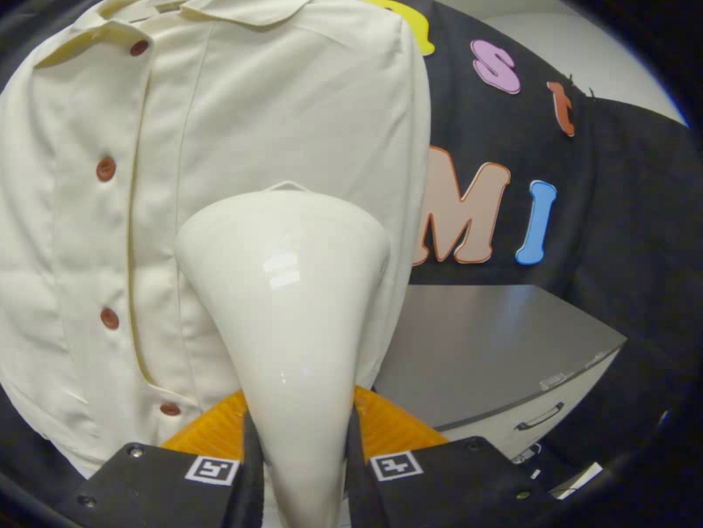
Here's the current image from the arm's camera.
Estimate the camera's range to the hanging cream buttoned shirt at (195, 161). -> Roughly 4.7 inches.
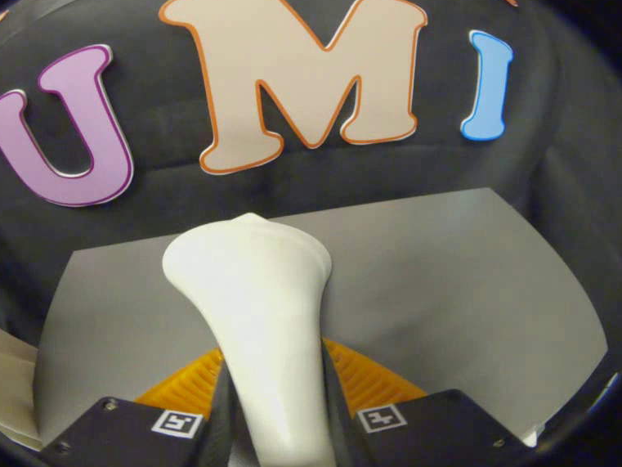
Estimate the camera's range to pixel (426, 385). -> Roughly 6.4 inches.
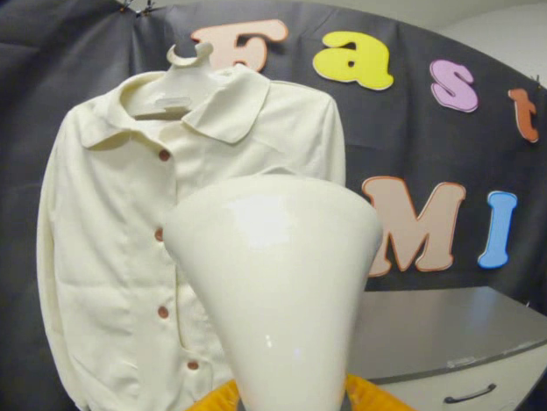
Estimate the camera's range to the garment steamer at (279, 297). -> Roughly 3.9 inches.
